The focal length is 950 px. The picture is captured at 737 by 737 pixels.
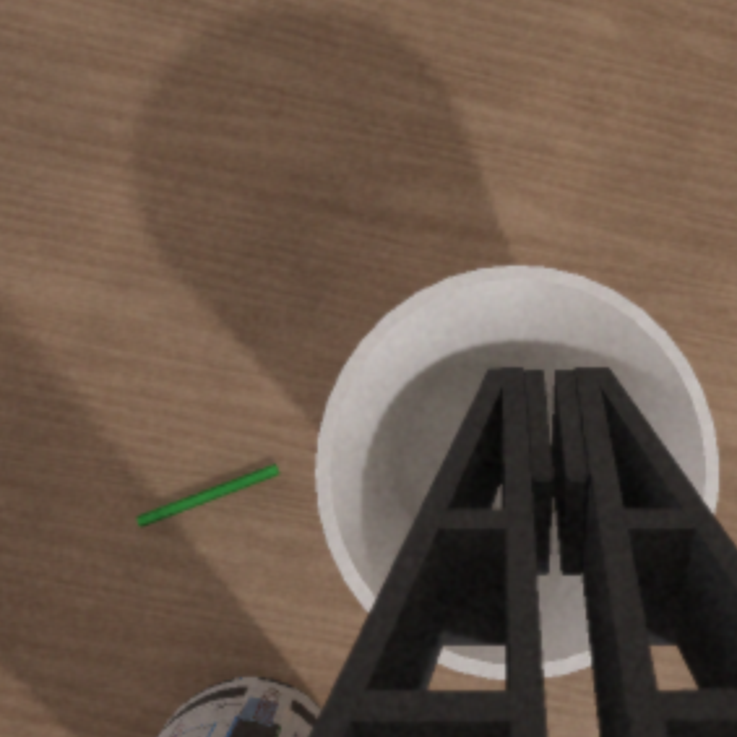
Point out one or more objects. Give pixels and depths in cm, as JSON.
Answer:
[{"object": "cup", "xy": [431, 394], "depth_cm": 28.7}]

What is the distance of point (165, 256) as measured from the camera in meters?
0.29

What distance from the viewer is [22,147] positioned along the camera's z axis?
29.8 centimetres

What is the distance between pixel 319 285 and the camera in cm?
29.4

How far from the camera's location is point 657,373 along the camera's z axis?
0.21 m

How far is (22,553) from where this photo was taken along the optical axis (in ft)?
0.95

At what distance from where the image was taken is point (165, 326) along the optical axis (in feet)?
0.96

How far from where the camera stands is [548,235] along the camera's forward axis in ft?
0.96

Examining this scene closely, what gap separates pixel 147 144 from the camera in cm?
29.7
